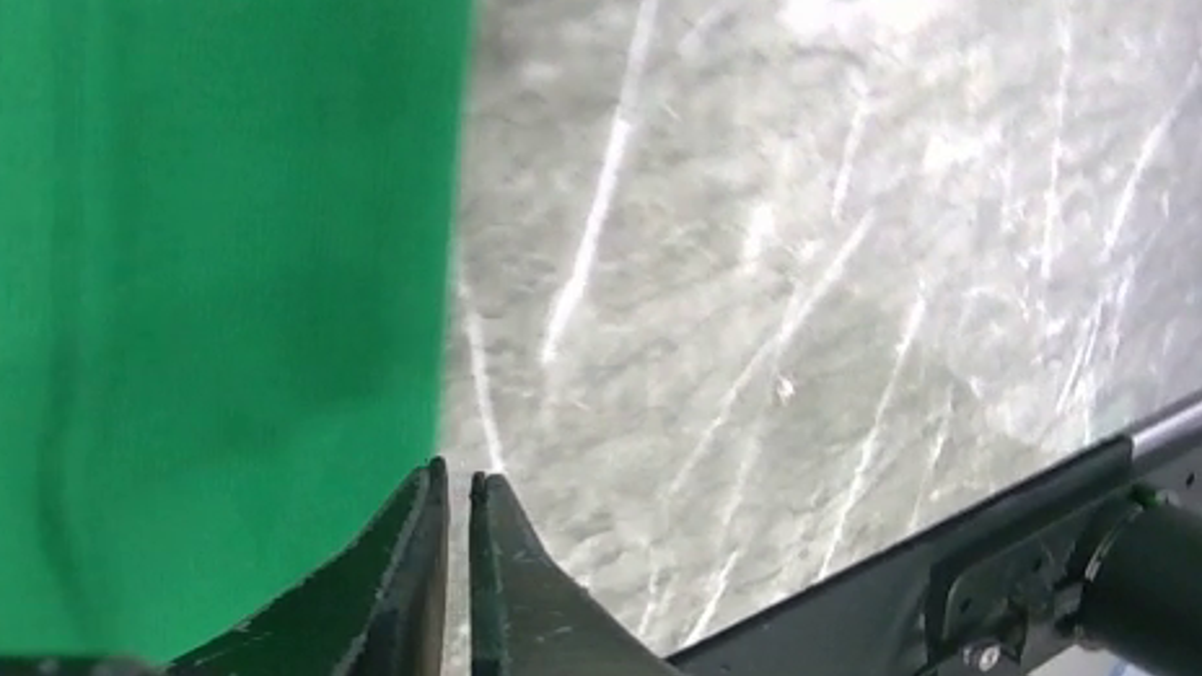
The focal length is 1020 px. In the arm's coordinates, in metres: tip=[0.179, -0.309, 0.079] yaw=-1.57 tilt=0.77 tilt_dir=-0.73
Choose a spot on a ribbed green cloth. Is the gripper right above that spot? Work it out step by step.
Ribbed green cloth: pixel (73, 40)
Spot straight below the gripper: (298, 372)
Gap right in the image ≈ -0.034 m
Gap up in the image ≈ 0.062 m
Image right, in the arm's axes = (cos(yaw), sin(yaw)) = (cos(-1.57), sin(-1.57)) = (0.001, -1.000)
Image up, in the arm's axes = (-sin(yaw), cos(yaw)) = (1.000, 0.001)
Move = gap right × image right + gap up × image up = -0.034 × (0.001, -1.000) + 0.062 × (1.000, 0.001) = (0.062, 0.034) m
Target = tip + move = (0.179, -0.309) + (0.062, 0.034) = (0.241, -0.275) m
Length of the move = √(0.062² + 0.034²) = 0.071 m
Lined up (within 0.02 m)? 0.071 ≥ 0.02, so no
